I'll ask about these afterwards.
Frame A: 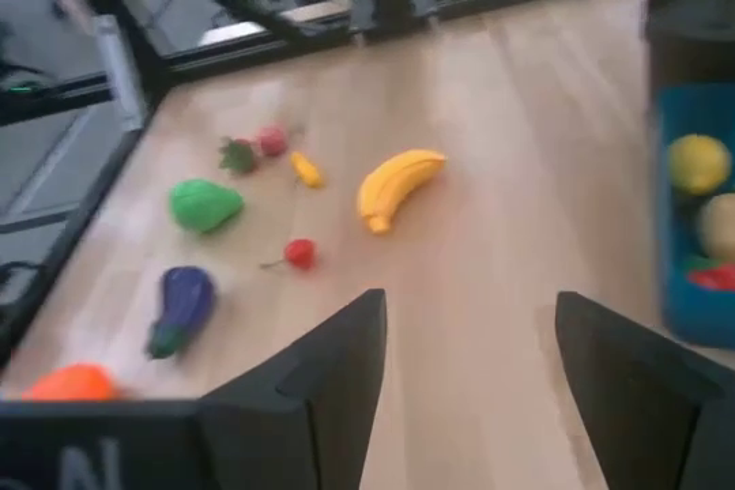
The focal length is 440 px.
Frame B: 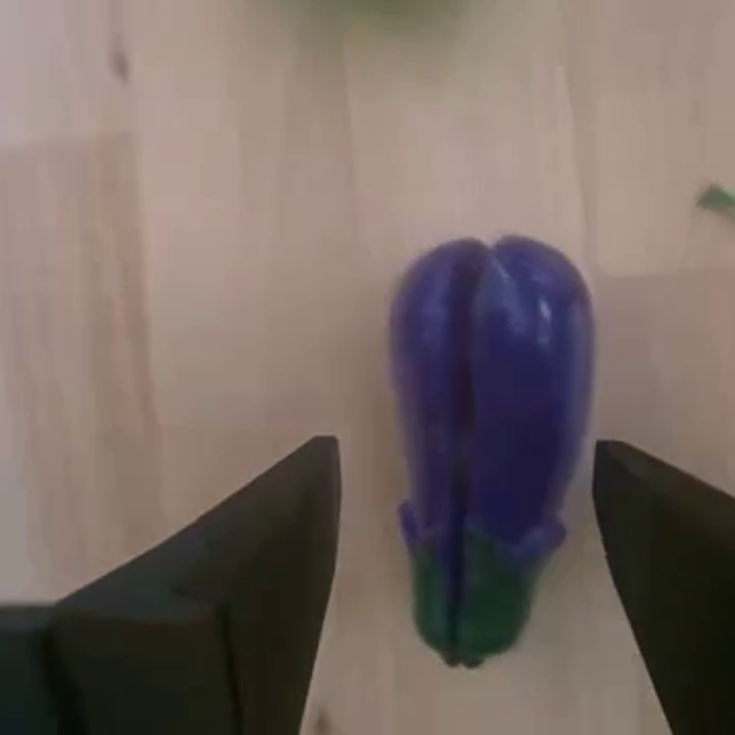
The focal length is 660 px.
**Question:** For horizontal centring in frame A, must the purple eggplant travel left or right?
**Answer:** Right

